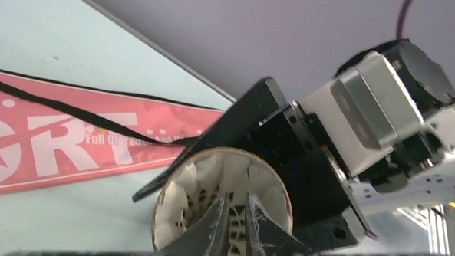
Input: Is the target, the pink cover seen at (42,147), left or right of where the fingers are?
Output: I'd say left.
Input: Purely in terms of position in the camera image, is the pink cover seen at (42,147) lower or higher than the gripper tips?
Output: In the camera image, the pink cover seen at (42,147) appears higher than the gripper tips.
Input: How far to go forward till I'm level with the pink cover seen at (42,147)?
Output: 0.22 m ahead.
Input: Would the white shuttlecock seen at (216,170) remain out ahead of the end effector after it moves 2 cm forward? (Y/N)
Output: N
